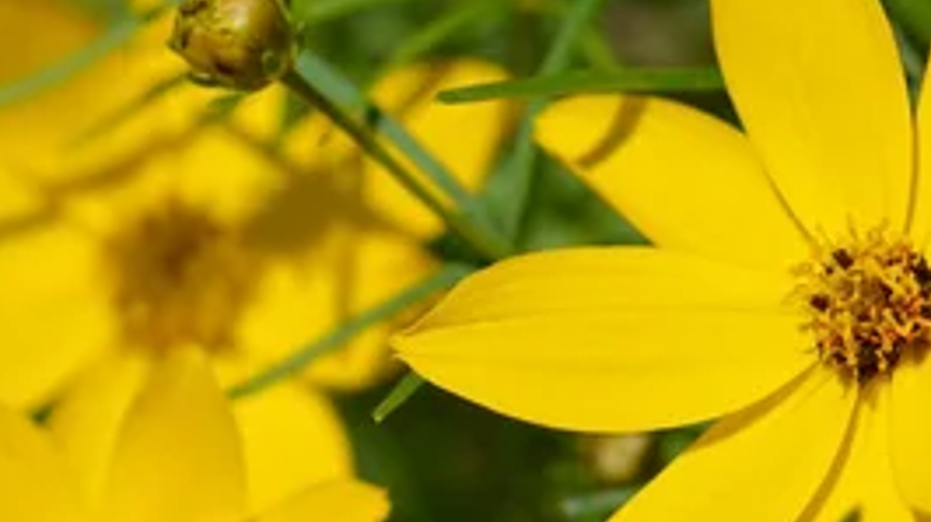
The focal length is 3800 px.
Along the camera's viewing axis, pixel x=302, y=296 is 0.235 metres out.
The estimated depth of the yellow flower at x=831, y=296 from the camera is 0.198 metres.
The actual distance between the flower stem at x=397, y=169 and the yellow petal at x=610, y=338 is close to 0.015 metres.
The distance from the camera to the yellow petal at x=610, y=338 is 0.195 metres.
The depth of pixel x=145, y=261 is 0.239 metres.
